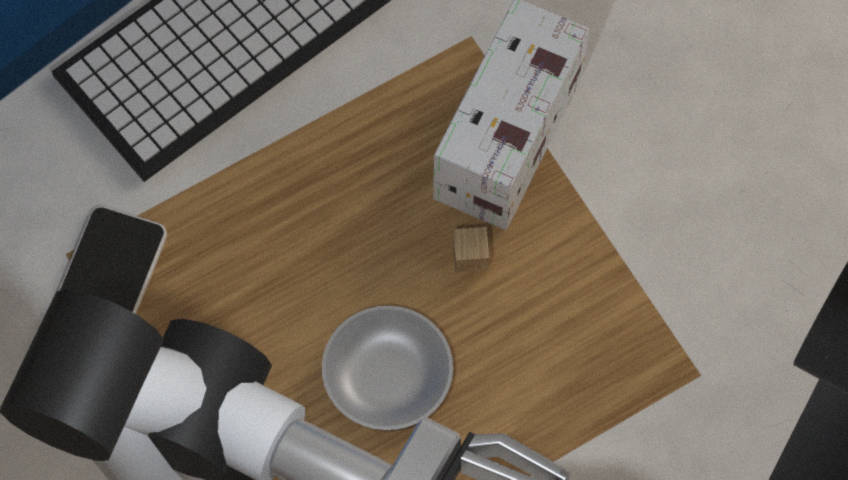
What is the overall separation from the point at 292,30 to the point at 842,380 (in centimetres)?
92.1

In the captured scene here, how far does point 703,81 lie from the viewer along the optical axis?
2077mm

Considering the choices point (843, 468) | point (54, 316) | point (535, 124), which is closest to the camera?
point (843, 468)

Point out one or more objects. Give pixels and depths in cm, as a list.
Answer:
- cube [470,249]: 198.7 cm
- bowl [387,367]: 197.3 cm

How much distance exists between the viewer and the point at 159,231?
6.604ft

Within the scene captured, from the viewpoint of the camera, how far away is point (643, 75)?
207.9 centimetres

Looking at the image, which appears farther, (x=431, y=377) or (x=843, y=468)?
(x=431, y=377)

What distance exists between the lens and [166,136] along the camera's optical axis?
6.681 ft

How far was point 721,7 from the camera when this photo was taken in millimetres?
2104

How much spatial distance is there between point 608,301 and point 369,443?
234 mm

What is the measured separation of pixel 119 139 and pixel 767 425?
1.955 feet

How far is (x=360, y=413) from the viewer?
6.398 feet

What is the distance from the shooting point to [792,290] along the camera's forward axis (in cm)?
200.5

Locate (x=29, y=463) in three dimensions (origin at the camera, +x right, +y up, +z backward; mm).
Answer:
(-321, -182, -1946)

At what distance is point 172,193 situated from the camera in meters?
2.035

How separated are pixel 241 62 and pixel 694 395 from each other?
482 millimetres

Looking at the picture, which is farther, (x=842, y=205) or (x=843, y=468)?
(x=842, y=205)

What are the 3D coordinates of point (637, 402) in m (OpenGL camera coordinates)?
(0.175, -0.134, -1.967)
